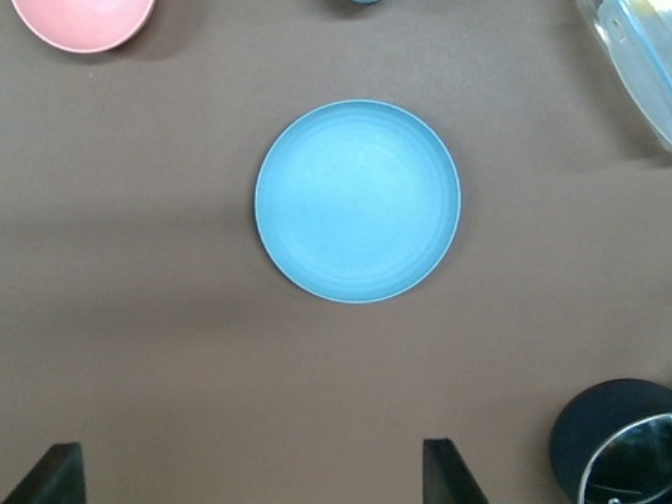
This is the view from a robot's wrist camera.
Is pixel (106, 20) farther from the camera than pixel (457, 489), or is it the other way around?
Pixel (106, 20)
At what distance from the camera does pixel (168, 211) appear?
58.2 centimetres
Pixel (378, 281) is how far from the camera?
59.4 centimetres
